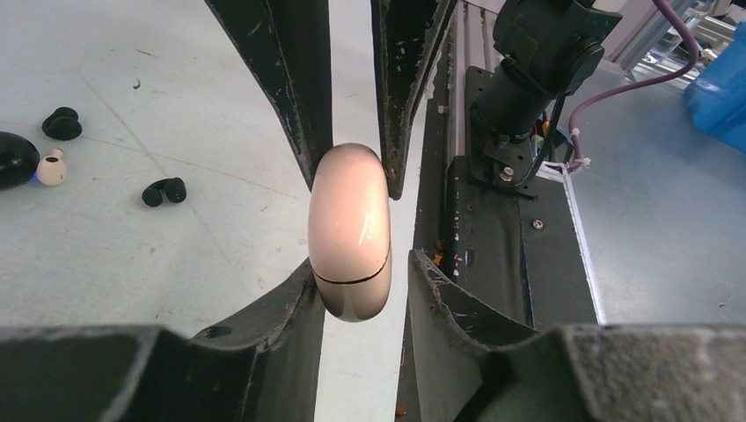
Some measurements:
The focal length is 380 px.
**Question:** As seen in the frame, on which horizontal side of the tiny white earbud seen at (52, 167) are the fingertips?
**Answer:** Right

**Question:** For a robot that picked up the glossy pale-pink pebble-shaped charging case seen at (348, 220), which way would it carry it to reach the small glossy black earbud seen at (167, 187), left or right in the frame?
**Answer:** Left

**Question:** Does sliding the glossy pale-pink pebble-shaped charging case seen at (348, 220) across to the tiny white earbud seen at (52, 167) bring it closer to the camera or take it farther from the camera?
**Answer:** Farther

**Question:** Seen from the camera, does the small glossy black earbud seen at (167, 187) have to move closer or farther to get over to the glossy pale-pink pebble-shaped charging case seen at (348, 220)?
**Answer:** Closer

